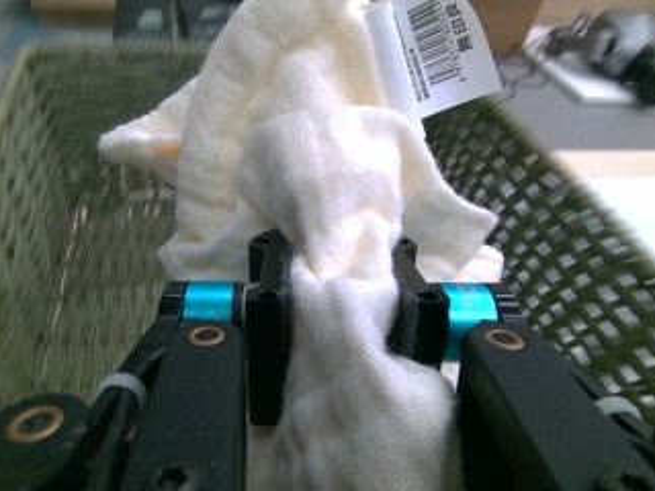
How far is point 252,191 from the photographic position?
5.21 inches

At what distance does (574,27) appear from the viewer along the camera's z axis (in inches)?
95.00

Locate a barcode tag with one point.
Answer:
(445, 48)

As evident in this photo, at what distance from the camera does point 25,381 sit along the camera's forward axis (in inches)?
7.87

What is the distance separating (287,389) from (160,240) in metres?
0.234

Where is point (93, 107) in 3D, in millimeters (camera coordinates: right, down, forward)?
(-142, -84, 256)

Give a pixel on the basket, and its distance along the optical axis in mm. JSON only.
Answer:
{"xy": [35, 205], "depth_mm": 220}

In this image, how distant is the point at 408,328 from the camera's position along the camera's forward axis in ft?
0.284

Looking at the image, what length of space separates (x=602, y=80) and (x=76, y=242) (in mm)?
2550

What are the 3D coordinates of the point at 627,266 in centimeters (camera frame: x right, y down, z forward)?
(11.5, 0.8, 18.2)

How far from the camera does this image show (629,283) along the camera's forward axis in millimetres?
181

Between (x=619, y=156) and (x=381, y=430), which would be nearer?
(x=381, y=430)

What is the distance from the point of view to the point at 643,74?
2.134 metres

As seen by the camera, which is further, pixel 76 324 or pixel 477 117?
pixel 477 117

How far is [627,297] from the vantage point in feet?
0.599

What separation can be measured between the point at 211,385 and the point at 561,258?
194 mm

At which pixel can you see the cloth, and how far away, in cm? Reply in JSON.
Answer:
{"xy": [322, 174], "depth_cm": 10.6}

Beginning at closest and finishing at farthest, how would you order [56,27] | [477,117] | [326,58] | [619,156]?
[326,58], [477,117], [619,156], [56,27]

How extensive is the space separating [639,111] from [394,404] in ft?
8.415

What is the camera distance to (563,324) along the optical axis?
0.211m
